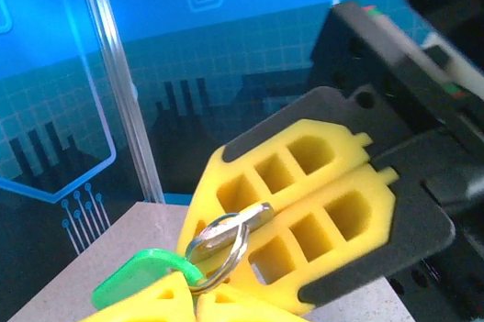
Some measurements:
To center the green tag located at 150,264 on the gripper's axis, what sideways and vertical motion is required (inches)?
0.5 inches left, 0.3 inches up
